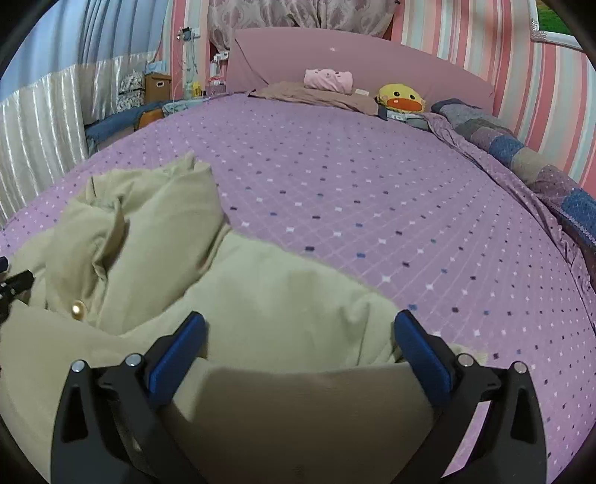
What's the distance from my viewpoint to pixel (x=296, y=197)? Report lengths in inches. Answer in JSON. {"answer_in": 11.7}
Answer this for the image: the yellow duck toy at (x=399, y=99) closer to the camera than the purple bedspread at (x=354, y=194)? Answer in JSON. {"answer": false}
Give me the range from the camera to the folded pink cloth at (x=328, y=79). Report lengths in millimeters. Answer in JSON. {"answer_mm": 1087}
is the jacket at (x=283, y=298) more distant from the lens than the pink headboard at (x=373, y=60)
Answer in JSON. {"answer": false}
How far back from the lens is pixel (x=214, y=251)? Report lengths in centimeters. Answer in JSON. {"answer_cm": 16.4}
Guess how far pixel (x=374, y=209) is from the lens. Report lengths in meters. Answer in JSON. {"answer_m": 0.298}
